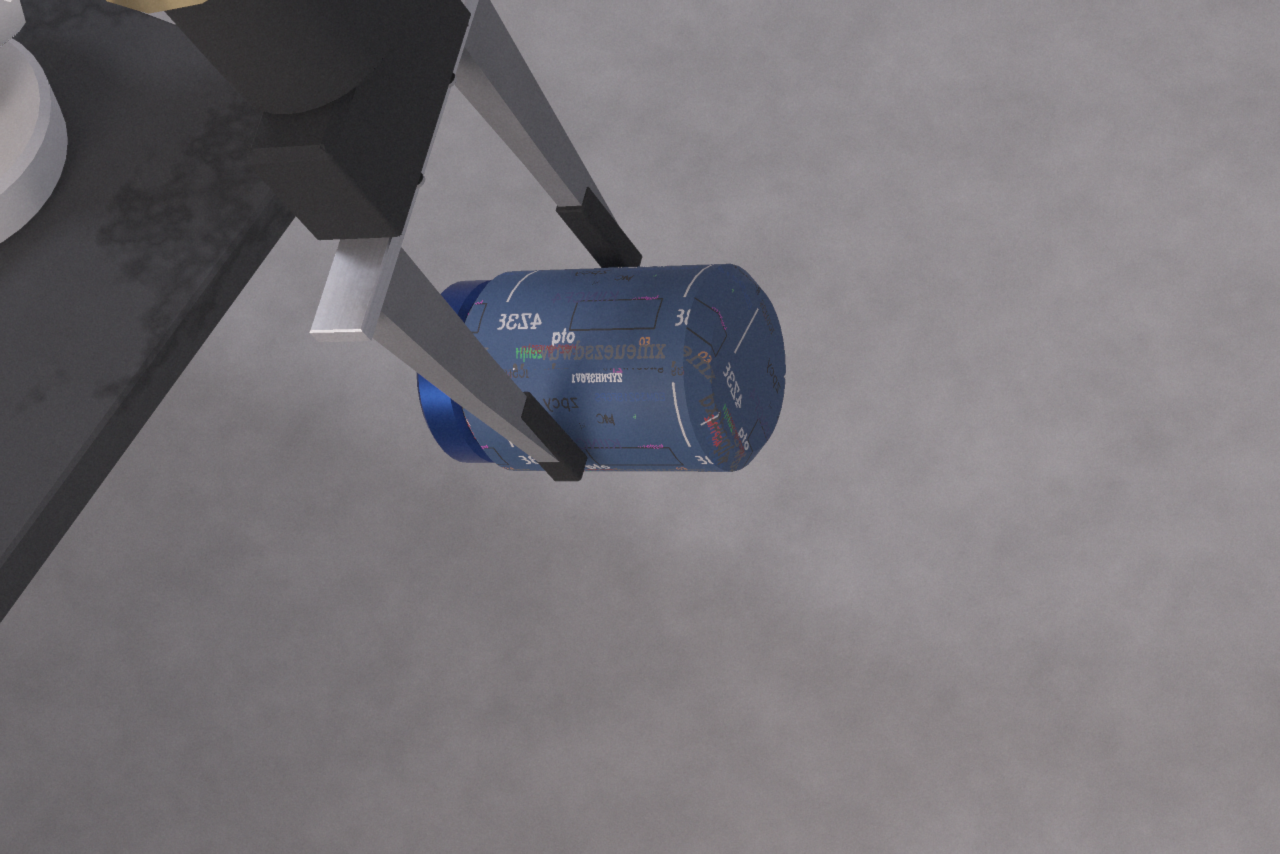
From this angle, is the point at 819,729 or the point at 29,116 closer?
the point at 29,116

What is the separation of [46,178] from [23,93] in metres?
0.040

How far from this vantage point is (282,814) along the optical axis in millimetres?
1962

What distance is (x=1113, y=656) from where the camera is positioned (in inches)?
76.87

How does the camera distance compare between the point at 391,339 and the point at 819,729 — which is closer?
the point at 391,339

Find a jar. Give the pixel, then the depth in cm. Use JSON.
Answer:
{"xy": [625, 365], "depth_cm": 90.1}

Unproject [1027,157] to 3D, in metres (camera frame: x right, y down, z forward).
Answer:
(0.283, -0.197, 2.182)

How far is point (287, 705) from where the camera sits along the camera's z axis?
200.7 cm

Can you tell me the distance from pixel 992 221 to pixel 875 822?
0.482 meters

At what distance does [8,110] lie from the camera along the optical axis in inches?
53.30

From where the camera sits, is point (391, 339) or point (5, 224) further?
point (5, 224)

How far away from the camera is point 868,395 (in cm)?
208.6

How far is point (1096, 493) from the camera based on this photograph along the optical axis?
2021 millimetres

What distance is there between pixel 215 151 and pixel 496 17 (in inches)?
20.53

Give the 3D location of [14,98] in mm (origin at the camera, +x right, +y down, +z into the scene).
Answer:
(-284, -149, 1357)

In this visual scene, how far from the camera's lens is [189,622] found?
2.051m

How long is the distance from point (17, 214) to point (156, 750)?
0.724m

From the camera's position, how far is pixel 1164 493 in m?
2.015
